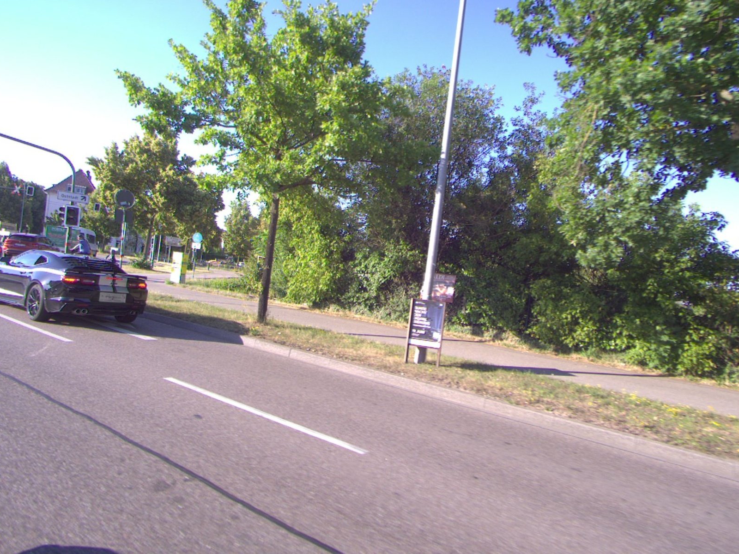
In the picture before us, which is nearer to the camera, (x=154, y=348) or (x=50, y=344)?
(x=50, y=344)

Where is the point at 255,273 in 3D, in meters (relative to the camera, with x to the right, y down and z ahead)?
(-5.48, -0.13, 22.47)

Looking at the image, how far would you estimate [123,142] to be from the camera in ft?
114

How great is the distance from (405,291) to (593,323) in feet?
19.9

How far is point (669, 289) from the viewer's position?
1038 cm

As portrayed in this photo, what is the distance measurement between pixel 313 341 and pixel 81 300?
175 inches

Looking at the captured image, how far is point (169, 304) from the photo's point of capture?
551 inches

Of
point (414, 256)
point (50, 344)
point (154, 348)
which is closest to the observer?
point (50, 344)

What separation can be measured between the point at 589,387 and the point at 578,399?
118 centimetres

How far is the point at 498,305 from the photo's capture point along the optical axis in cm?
1307

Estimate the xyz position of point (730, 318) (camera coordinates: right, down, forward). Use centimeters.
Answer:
(862, 95, 1040)

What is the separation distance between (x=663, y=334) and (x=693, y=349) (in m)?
0.66

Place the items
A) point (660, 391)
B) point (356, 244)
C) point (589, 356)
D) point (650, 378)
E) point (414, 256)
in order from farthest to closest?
point (356, 244), point (414, 256), point (589, 356), point (650, 378), point (660, 391)

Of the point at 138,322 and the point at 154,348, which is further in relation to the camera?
the point at 138,322

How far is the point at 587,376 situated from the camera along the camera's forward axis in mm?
9416

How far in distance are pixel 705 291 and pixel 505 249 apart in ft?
18.5

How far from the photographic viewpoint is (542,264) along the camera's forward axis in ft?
42.1

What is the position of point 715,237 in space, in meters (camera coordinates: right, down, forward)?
(8.36, -0.91, 10.59)

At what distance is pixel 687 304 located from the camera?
1095 centimetres

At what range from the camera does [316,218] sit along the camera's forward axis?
1685 cm

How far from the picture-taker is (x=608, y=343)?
37.2 ft

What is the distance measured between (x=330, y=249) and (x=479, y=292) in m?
5.95
